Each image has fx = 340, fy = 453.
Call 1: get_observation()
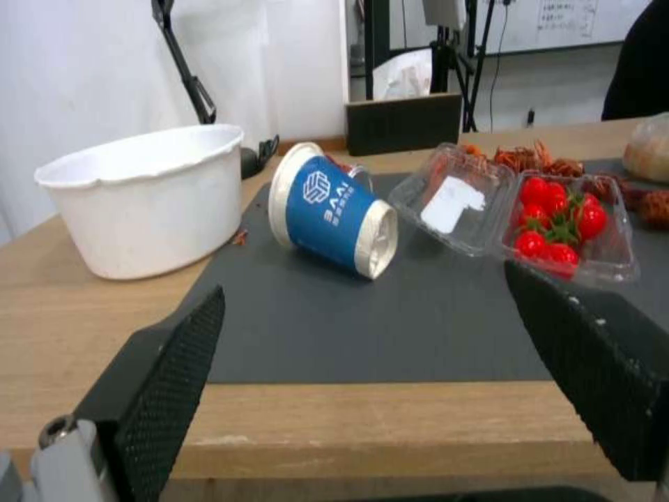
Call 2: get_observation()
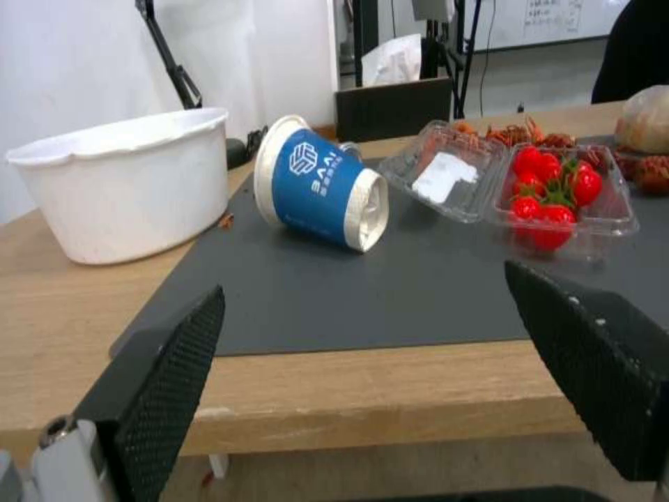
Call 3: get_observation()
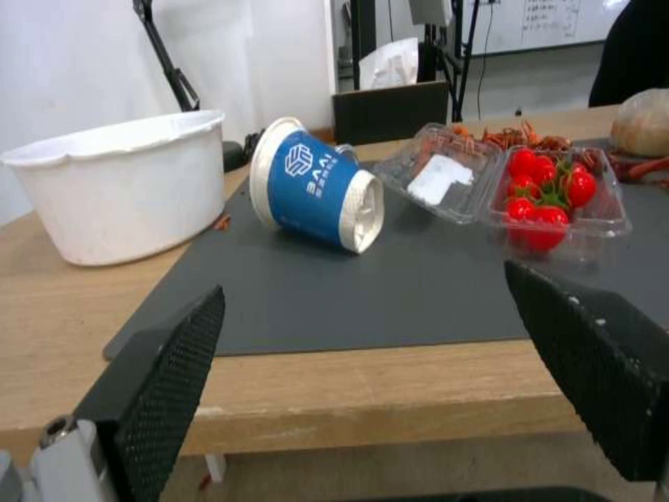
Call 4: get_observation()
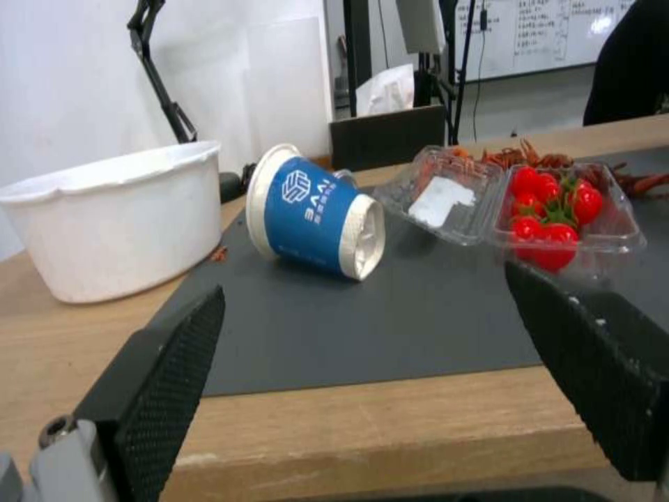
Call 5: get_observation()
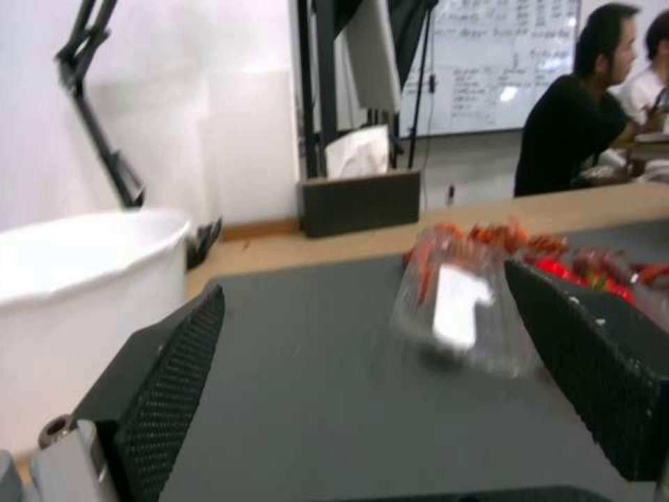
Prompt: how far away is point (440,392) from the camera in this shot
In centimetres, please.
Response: 25.3

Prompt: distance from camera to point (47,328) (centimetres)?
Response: 20.8

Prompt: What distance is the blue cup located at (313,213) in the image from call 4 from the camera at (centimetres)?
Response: 29.6

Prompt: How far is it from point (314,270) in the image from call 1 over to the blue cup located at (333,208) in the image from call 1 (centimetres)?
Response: 6.0

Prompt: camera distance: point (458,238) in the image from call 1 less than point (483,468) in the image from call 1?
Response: No

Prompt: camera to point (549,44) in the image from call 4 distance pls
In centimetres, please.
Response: 239.4

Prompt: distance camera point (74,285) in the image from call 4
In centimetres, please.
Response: 33.0

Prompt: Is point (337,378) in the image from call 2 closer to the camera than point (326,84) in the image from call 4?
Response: Yes

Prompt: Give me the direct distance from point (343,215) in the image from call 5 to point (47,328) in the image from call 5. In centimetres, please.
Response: 46.6

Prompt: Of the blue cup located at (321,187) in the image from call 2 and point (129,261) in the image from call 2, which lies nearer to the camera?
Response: blue cup located at (321,187) in the image from call 2

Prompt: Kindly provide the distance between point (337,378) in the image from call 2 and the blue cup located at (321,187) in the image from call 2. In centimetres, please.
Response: 14.3

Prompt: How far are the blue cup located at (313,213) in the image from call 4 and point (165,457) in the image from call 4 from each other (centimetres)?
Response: 22.4

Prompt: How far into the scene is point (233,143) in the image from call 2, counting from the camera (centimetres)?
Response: 66.5

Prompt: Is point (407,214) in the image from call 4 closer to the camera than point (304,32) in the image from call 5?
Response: Yes

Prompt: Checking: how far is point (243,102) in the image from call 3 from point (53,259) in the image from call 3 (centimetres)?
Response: 48.0

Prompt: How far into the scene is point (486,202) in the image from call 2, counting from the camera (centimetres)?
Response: 30.1

